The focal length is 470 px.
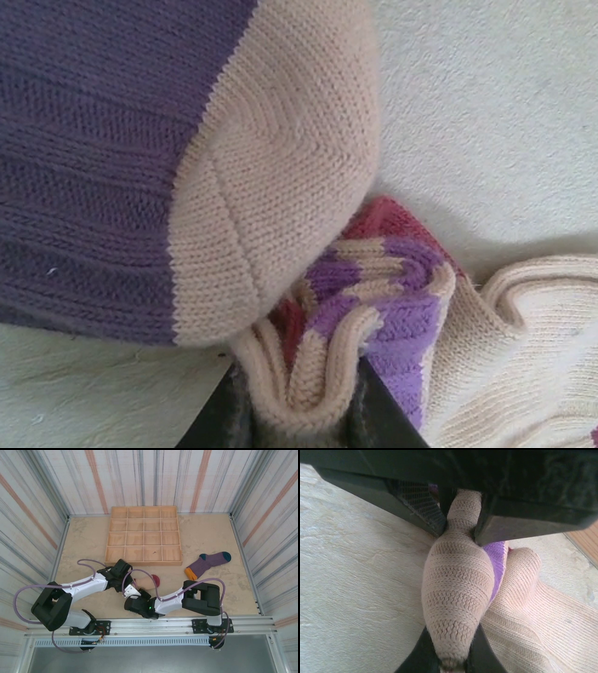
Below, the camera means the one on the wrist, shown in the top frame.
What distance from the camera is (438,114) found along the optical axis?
0.380ft

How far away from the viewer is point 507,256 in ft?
0.464

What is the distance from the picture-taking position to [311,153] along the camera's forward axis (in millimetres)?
79

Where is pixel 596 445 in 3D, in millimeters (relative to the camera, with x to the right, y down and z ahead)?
(112, 83, 181)

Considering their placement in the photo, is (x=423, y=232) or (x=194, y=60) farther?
(x=423, y=232)

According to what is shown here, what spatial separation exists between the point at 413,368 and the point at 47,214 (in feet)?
0.247

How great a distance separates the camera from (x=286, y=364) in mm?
82

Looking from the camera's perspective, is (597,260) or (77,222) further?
(597,260)

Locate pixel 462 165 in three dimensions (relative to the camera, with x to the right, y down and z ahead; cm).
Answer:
(4.3, -1.5, 12.4)

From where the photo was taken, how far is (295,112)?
0.261 feet

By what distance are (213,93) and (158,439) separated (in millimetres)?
83

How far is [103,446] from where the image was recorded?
0.357 ft

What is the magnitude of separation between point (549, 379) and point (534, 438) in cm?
2.3

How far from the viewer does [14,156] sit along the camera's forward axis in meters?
0.076

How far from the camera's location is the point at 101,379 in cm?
10.3

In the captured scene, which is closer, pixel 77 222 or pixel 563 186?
pixel 77 222

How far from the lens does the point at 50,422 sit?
0.334 feet

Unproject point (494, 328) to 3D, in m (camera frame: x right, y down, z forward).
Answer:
(0.050, 0.027, 0.122)

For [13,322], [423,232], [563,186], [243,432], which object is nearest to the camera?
[243,432]

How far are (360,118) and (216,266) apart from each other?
35mm

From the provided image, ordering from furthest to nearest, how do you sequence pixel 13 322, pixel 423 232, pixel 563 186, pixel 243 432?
pixel 563 186
pixel 423 232
pixel 13 322
pixel 243 432

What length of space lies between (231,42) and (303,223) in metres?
0.036

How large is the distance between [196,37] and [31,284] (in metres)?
0.051
